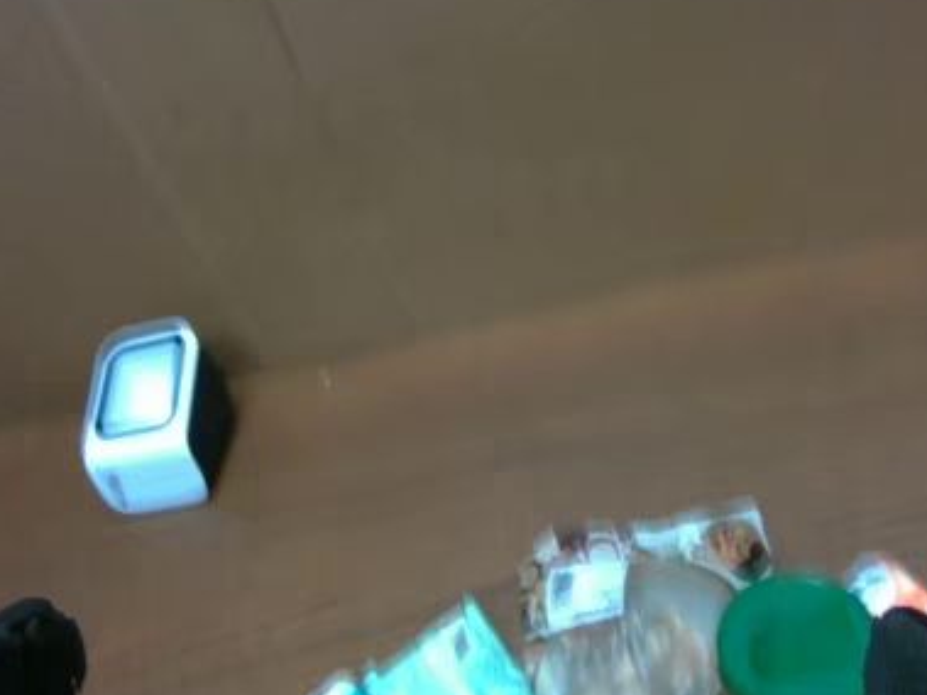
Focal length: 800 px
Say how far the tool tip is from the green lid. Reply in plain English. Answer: It measures 0.277 metres.
